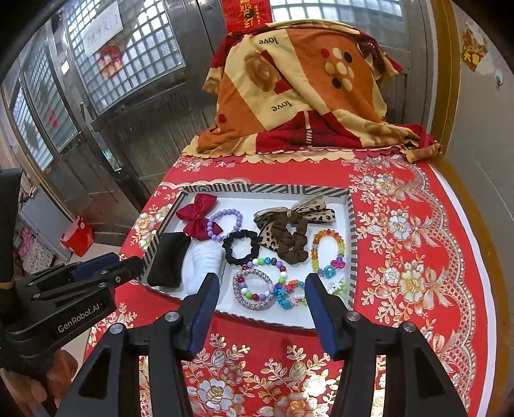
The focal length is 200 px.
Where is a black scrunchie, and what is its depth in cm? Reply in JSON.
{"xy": [243, 233], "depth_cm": 32.2}
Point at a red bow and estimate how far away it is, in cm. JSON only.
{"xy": [191, 213], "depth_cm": 36.3}
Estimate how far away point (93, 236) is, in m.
1.760
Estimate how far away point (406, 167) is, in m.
0.364
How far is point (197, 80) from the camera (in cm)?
57.8
